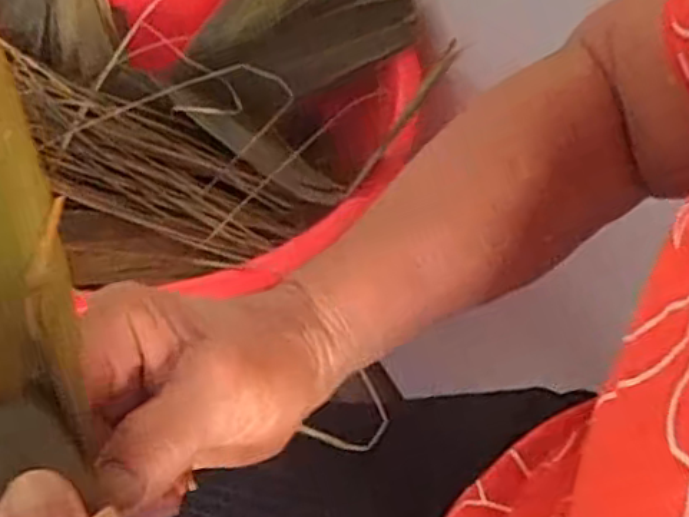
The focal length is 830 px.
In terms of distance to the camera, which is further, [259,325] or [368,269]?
[368,269]

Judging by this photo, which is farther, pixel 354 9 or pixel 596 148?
pixel 354 9

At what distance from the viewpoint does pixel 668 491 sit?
219 mm

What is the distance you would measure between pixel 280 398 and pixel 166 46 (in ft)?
2.111

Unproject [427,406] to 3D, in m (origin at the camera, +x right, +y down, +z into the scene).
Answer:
(0.047, 0.091, 0.527)

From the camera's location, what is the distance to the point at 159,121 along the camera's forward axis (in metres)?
0.760

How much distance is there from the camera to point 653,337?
24.7 cm

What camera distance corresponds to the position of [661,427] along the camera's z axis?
0.754 ft

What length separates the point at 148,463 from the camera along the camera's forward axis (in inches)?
9.02

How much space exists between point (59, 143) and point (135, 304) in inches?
21.75

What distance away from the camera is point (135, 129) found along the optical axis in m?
0.759

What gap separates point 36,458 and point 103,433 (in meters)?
0.052

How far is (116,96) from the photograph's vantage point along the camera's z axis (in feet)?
2.591

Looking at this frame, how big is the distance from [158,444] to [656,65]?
0.255m

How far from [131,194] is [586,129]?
0.484 m

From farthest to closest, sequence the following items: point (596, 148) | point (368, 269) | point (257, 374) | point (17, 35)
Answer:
point (17, 35), point (596, 148), point (368, 269), point (257, 374)

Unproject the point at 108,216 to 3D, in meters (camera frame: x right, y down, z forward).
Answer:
(-0.215, -0.038, 0.726)

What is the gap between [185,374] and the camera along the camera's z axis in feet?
0.797

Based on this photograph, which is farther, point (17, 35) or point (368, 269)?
point (17, 35)

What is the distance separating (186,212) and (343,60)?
19.0 cm

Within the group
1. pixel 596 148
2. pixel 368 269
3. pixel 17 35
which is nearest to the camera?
pixel 368 269

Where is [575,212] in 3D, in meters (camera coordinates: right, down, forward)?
(0.088, -0.018, 0.358)

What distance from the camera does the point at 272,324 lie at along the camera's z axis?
0.879 feet
